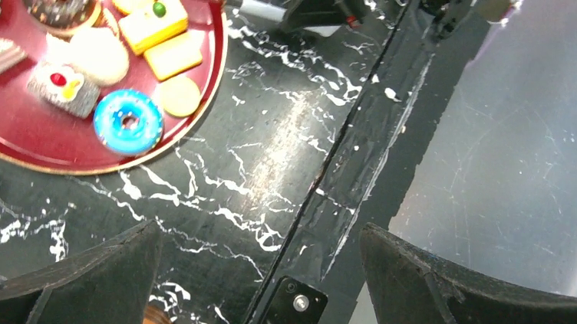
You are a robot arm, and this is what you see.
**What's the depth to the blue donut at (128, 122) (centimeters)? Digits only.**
34.3

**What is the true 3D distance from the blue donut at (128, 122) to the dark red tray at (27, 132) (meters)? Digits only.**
0.105

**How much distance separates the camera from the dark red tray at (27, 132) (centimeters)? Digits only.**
33.9

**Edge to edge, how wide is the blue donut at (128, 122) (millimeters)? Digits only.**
68

